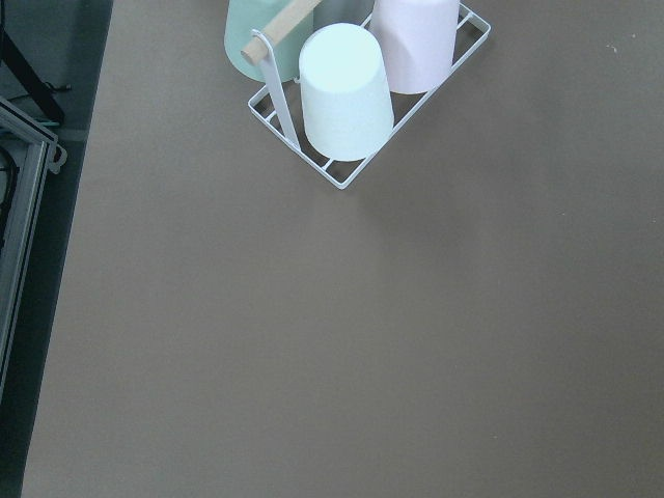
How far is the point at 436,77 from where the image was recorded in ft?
1.304

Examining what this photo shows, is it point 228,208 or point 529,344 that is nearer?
point 529,344

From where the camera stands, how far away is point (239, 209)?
479mm

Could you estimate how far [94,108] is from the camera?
51.1 centimetres

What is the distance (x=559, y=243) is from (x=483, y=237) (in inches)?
2.76

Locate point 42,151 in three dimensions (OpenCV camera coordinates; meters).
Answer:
(-0.790, -0.272, 1.309)

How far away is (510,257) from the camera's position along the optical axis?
1.490 feet

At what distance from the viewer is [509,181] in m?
0.469

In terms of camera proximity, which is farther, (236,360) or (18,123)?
(18,123)

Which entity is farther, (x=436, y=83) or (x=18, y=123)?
(x=18, y=123)

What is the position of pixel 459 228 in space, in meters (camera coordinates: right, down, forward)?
(0.121, -0.022, 0.463)

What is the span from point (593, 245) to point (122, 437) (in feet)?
1.548

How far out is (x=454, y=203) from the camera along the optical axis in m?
0.468

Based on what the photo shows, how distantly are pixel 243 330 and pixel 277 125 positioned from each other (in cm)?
20.9

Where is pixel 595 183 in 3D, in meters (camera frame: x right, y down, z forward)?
(0.252, -0.066, 0.463)

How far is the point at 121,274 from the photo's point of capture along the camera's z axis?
0.473m

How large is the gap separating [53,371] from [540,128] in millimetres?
528

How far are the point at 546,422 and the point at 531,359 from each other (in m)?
0.055

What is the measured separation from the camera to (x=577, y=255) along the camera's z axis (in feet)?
1.479

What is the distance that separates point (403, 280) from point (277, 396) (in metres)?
0.158

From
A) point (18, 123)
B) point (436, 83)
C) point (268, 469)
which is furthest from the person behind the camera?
point (18, 123)

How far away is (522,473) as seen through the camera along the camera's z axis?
417 millimetres

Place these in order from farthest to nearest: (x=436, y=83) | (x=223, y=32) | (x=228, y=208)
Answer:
(x=223, y=32), (x=228, y=208), (x=436, y=83)
